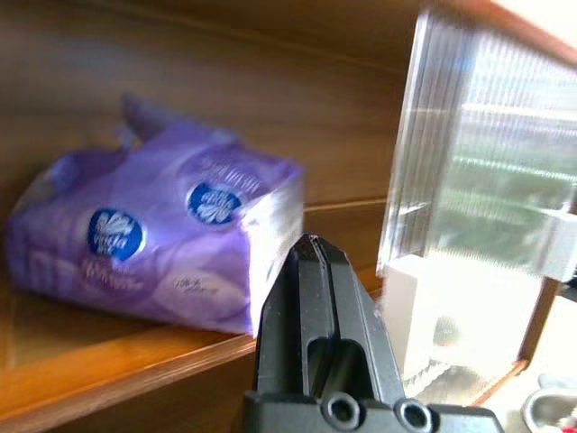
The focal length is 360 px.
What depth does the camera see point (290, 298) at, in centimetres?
About 7.6 cm.
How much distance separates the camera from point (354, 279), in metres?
Estimated at 0.090 m.
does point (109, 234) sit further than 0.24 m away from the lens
No.
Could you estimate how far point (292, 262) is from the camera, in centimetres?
The depth is 9.1 cm.
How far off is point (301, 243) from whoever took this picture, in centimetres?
About 10.4 cm from the camera.
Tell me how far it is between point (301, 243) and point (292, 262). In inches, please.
approx 0.5 in
